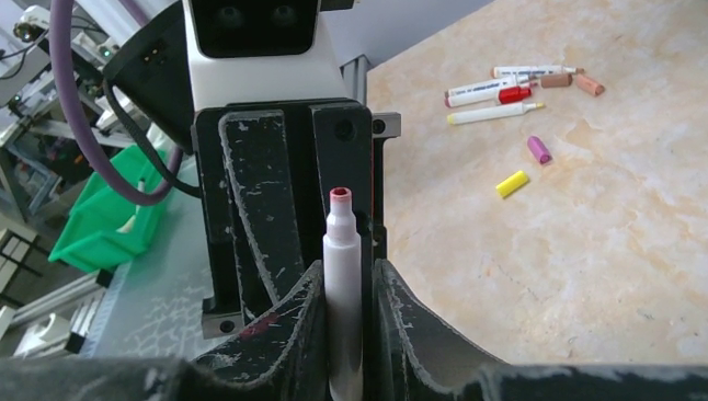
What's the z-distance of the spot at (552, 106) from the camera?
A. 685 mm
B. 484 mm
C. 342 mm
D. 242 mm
B.
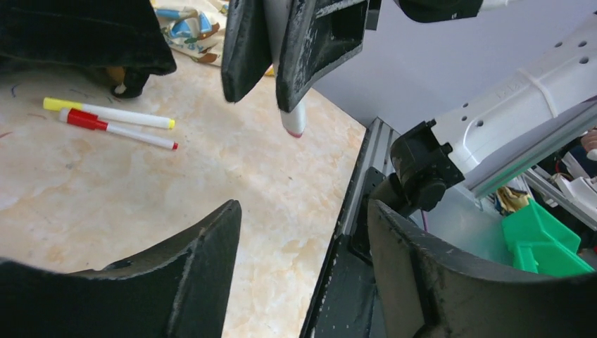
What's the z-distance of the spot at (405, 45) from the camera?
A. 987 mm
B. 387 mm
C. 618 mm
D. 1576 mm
C.
